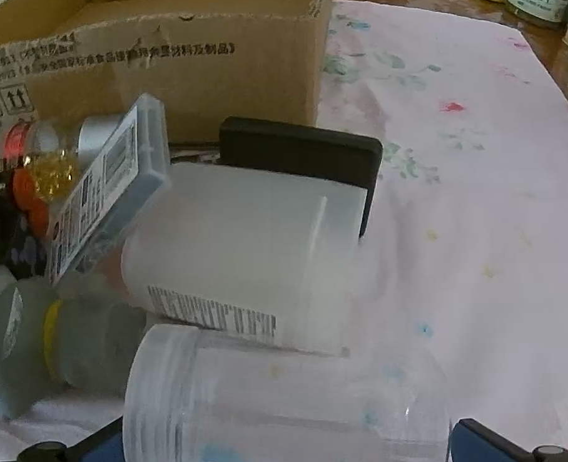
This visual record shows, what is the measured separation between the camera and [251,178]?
18.2cm

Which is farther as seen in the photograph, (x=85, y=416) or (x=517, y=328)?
(x=517, y=328)

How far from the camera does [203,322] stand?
167 mm

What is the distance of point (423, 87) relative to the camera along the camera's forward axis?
310 millimetres

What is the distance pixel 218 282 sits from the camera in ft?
0.517

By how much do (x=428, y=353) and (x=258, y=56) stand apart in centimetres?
14.9

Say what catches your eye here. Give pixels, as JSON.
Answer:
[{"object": "clear plastic jar", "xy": [282, 409]}]

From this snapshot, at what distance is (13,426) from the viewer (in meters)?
0.150

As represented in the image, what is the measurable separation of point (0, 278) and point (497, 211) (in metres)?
0.236

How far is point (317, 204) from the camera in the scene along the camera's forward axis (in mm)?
173

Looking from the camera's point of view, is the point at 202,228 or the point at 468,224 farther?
the point at 468,224

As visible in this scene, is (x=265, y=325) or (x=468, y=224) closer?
(x=265, y=325)

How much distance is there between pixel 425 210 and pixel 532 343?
8.5 cm

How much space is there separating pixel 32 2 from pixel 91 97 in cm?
19.9

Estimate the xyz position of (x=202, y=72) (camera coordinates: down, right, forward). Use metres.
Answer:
(-0.076, -0.038, 0.211)

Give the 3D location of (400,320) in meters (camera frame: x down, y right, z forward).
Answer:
(0.036, 0.048, 0.186)

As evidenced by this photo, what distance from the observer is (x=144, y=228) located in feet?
0.542

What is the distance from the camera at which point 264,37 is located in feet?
0.642
